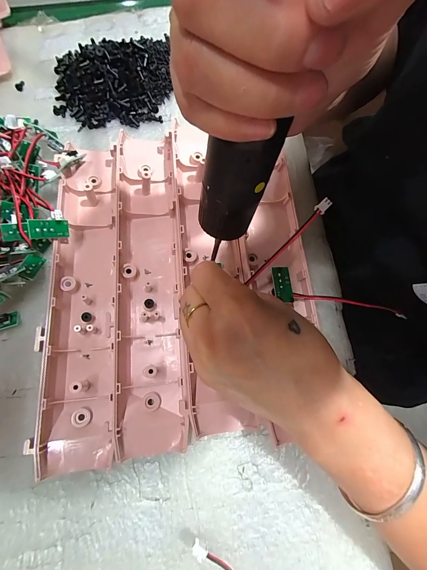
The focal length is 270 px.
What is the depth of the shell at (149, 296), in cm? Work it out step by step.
Edge pixels: (154, 140), (154, 455)
Real span ~ 26.6 cm
Span in the image = 455 - 140 = 315 px
Depth = focal length * real span / span in the image = 270 * 26.6 / 315 = 22.8 cm
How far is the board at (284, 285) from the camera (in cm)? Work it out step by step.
Edge pixels: (282, 267), (284, 302)
Real span ~ 2.8 cm
Span in the image = sqrt((284 - 282)**2 + (302 - 267)**2) = 35 px
Depth = focal length * real span / span in the image = 270 * 2.8 / 35 = 21.6 cm
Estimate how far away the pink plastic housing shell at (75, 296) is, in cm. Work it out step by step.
Edge pixels: (87, 150), (83, 471)
Real span ~ 26.8 cm
Span in the image = sqrt((87 - 83)**2 + (471 - 150)**2) = 321 px
Depth = focal length * real span / span in the image = 270 * 26.8 / 321 = 22.5 cm
